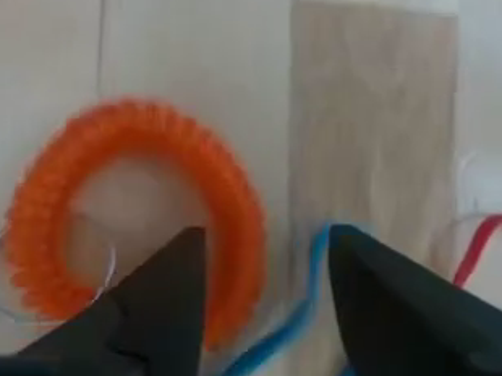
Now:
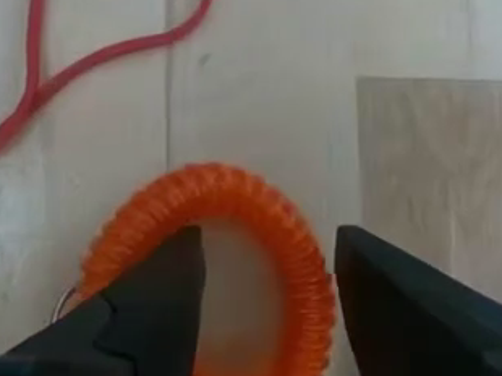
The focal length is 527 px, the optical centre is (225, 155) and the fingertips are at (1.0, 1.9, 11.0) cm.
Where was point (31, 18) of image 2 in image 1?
out of view
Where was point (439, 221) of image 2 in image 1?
[364, 144]
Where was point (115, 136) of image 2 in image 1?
[46, 32]
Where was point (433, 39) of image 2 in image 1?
out of view
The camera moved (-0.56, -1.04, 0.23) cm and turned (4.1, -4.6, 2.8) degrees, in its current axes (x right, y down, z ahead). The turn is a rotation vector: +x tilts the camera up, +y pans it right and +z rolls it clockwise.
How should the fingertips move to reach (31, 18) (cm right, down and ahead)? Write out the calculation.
Same point in image 1: out of view, so can't triangulate
Depth by eye ≈ 10.0 cm
Right of the camera = (x − centre x) × depth / focal length = (31 − 225) × 10.0 / 527 = -3.7 cm
Down from the camera = (y − centre y) × depth / focal length = (18 − 155) × 10.0 / 527 = -2.6 cm
From the fingertips = (right, down, depth) − fingertips = (-3.7, -2.6, 10.0) − (1.0, 1.9, 11.0) = (-4.7, -4.5, -1.0) cm
If I closed now, would that point be between the fingertips? no
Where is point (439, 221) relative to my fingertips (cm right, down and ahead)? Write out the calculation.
Same point in image 1: (364, 144)
Lens distortion: small
Without the rotation = (364, 144) rotated by (-4.1, 4.6, -2.8) degrees = (411, 174)
Parallax in y = 174 − 221 = -47 px
Pixels from centre = 174 − 155 = 19 px
Depth = (focal length × move down − pixels from centre × move ahead) / parallax = (527 × (-1.04) − 19 × 0.23) / (-47) = (-548.08 − 4.37) / (-47) = -552.45 / (-47) = 11.8 cm
Right of the camera = (x − centre x) × depth / focal length = (439 − 225) × 11.8 / 527 = 4.8 cm
Down from the camera = (y − centre y) × depth / focal length = (221 − 155) × 11.8 / 527 = 1.5 cm
From the fingertips = (right, down, depth) − fingertips = (4.8, 1.5, 11.8) − (1.0, 1.9, 11.0) = (3.8, -0.4, 0.8) cm
If I closed now, would that point be between the fingertips? maybe
